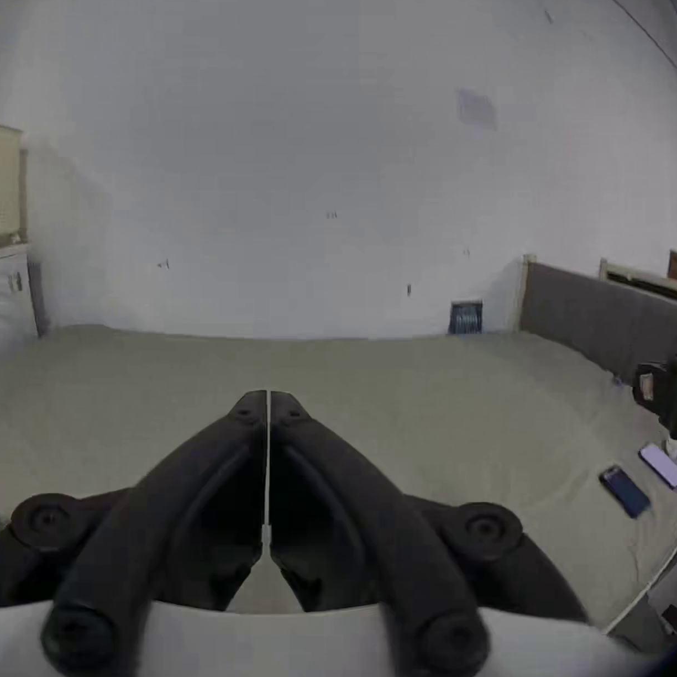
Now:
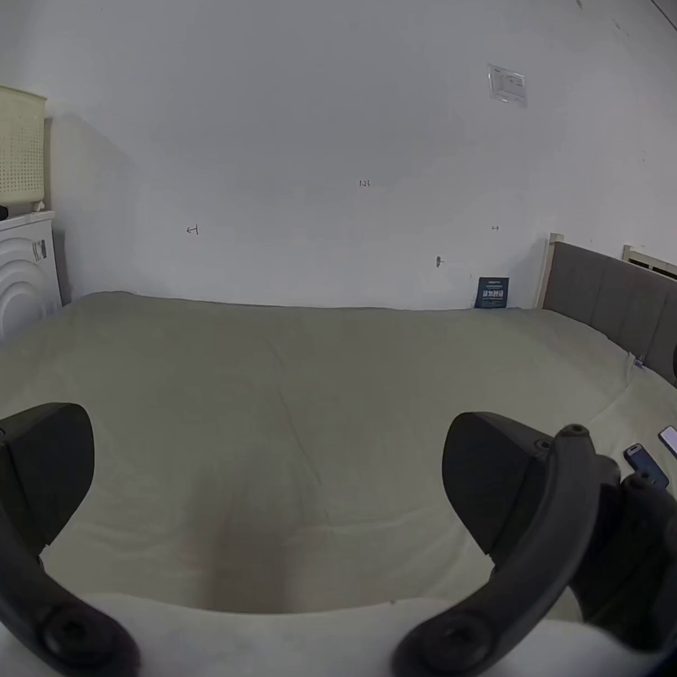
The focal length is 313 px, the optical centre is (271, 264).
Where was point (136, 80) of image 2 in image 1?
[109, 113]
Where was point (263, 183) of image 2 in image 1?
[232, 217]
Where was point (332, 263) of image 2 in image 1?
[303, 295]
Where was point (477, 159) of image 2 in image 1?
[447, 186]
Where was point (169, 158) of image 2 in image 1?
[140, 193]
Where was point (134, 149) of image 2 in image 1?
[106, 183]
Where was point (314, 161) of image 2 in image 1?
[283, 194]
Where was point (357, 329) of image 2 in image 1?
[327, 361]
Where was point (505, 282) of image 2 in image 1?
[479, 306]
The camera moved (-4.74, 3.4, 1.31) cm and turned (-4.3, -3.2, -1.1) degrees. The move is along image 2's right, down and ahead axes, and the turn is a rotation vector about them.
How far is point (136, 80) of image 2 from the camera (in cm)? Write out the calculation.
Same point in image 1: (109, 113)
Lens distortion: too large to triangulate
Estimated depth ~ 105.3 cm
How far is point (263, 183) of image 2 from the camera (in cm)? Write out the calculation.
Same point in image 1: (232, 217)
Lens distortion: small
With the camera's turn undone = (232, 217) rotated by (4.3, 3.2, 1.1) degrees = (250, 192)
Disparity in x = 250 - 263 = -13 px
Pixels from centre = 250 - 271 = -21 px
Depth = (focal length * move right - pixels from centre * move ahead) / disparity = (313 * (-4.74) - (-21) * 1.31) / (-13) = (-1483.62 - (-27.51)) / (-13) = -1456.11 / (-13) = 112.0 cm
